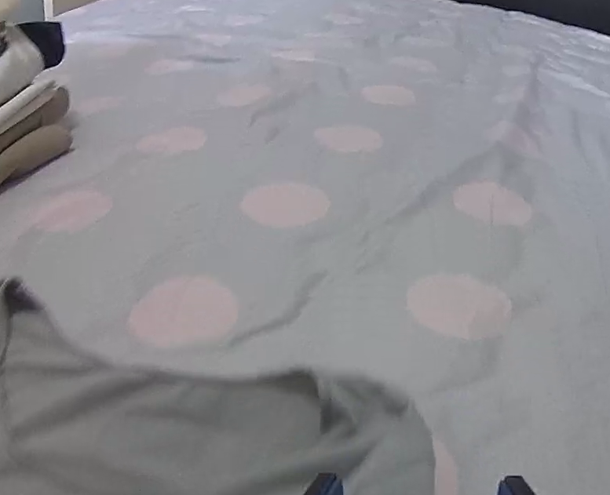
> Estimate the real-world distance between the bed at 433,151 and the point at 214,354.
Close to 33.5 centimetres.
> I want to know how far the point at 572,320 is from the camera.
Estimated at 37.3 centimetres.
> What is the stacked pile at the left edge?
It looks like a pile of folded clothes or cloths in white, beige and brown.
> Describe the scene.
A pale grey sheet with pink polka dots covers a broad, bed-like surface. A greyish garment or cloth lies in the foreground, and a stack of folded fabric items sits at the left edge. Two dark gripper tips are just visible at the bottom.
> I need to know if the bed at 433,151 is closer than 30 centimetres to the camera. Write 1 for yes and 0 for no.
0
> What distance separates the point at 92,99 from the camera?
That's 70.9 centimetres.
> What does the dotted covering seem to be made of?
Woven fabric, perhaps cotton
